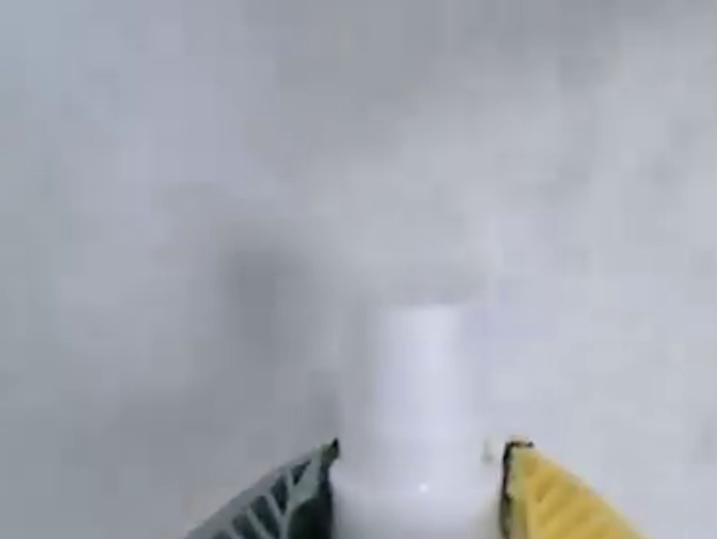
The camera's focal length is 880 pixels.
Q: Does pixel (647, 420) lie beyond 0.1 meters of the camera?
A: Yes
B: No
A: A
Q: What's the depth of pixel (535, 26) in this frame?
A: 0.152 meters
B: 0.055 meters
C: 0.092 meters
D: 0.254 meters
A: A
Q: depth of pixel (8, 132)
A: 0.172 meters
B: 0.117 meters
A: A
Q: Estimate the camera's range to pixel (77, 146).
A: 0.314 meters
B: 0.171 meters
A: B
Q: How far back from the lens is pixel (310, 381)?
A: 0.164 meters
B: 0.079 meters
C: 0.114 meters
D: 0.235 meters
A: A
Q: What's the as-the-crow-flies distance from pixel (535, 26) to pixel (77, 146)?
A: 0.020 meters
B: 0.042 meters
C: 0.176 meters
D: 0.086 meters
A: D
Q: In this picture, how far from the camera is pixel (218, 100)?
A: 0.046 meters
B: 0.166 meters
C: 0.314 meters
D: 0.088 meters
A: B
